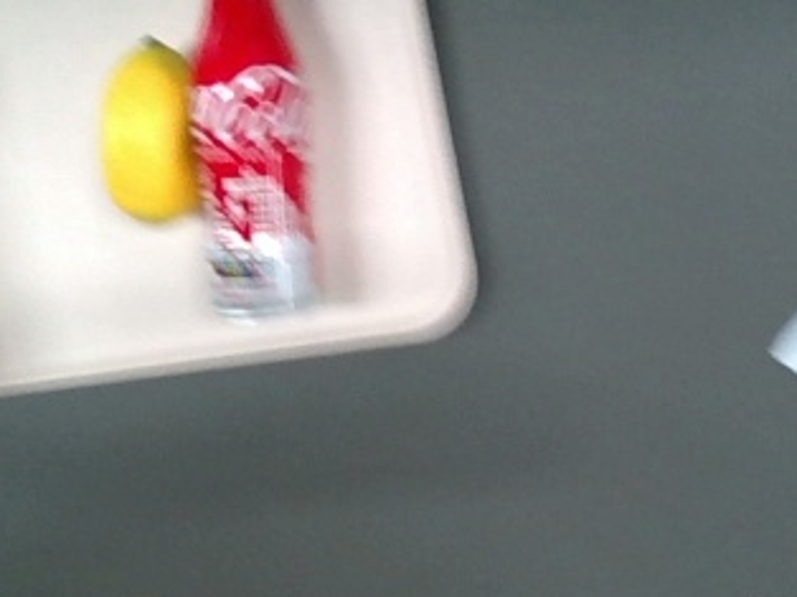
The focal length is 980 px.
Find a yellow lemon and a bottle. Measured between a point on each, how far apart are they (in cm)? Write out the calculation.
Yellow lemon: pixel (151, 171), depth ≈ 43.9 cm
Bottle: pixel (247, 74), depth ≈ 43.0 cm
Gap in the image plane ≈ 6.2 cm
Depth gap = 43.9 − 43.0 = 0.9 cm
Distance = √(gap in the image plane² + depth gap²) = √(6.2² + 0.9²) = 6.3 cm
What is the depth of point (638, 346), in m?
0.476
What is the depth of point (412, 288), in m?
0.486
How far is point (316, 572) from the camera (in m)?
0.526
